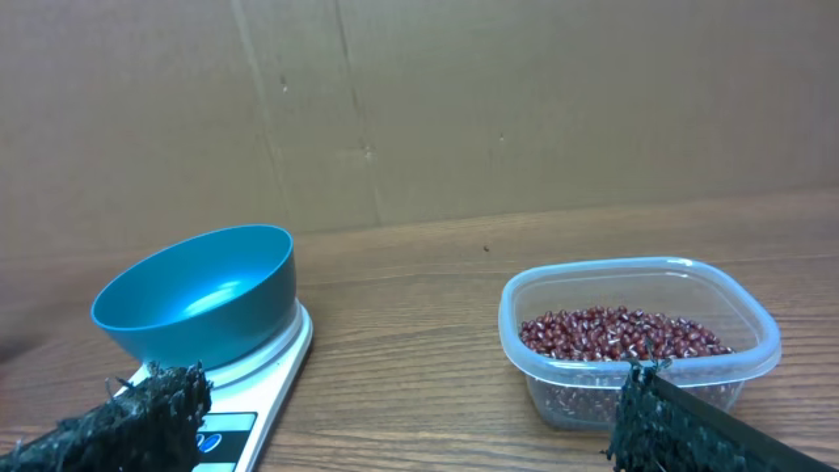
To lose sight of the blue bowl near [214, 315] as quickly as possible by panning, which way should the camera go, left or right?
right
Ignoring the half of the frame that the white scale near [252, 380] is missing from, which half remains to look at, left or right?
left
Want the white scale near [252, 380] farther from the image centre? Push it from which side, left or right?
right
